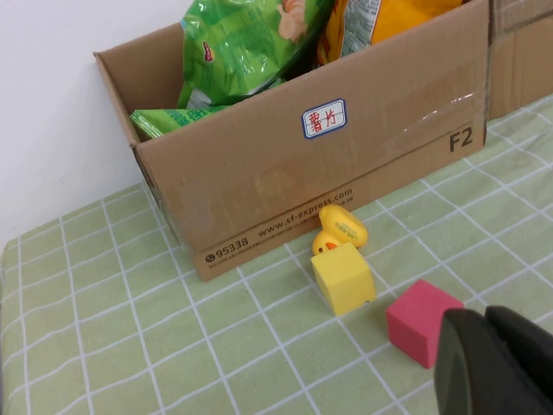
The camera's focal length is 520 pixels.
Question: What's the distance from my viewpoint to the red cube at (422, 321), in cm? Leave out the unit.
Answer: 36

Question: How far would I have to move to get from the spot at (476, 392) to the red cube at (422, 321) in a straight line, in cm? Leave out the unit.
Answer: 29

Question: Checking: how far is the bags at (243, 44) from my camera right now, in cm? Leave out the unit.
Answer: 50

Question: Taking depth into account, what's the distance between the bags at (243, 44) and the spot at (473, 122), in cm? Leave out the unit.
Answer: 23

